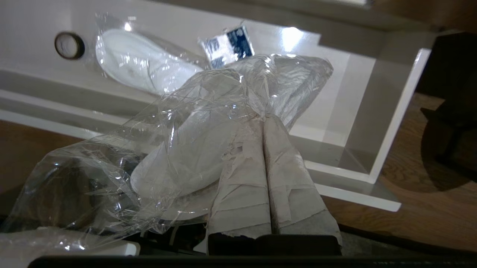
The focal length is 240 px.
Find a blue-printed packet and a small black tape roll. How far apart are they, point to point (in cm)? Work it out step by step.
Blue-printed packet: pixel (227, 47), depth ≈ 53.9 cm
Small black tape roll: pixel (67, 36), depth ≈ 57.8 cm
Difference across the image ≈ 39.9 cm
Depth difference = 57.8 - 53.9 = 3.9 cm
Distance = √(difference across the image² + depth difference²) = √(39.9² + 3.9²) = 40.1 cm
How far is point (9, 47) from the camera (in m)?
0.605
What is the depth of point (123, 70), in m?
0.542
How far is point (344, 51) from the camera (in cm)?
52.1
